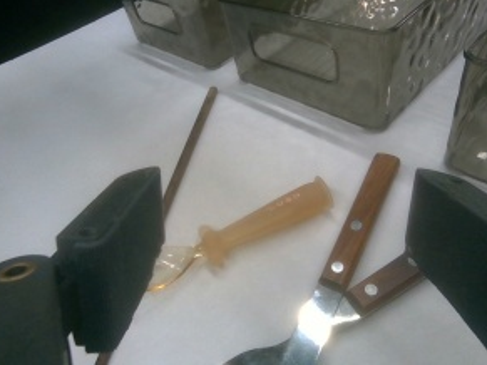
To centre the matching wooden handle at (340, 268) in a zoomed-in view, which direction should the image itself be dragged, left or right?
Left
If the matching wooden handle at (340, 268) is the target, which direction of camera turn would correct the aim, right or left?
Right
